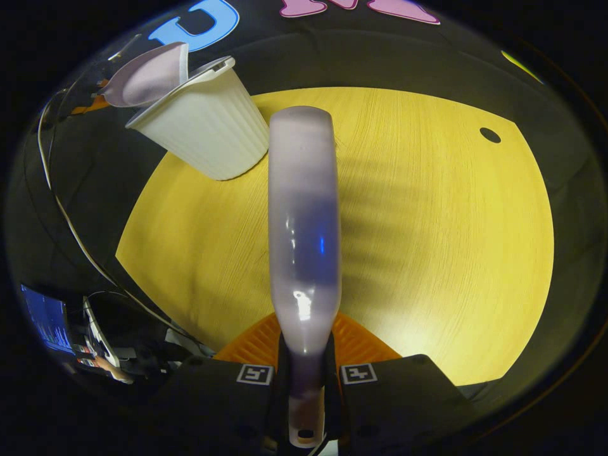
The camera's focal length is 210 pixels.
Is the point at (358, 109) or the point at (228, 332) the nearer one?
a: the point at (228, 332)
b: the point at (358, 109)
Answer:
a
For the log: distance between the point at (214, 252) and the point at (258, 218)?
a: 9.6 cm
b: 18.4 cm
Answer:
a
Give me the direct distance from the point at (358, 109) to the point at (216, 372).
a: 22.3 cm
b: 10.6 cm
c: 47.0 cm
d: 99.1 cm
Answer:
c
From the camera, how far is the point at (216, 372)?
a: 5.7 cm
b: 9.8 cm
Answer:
a
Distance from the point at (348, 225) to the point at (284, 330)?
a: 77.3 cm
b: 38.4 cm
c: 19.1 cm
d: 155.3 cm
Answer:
c
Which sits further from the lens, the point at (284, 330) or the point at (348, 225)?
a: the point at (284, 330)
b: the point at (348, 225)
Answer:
b
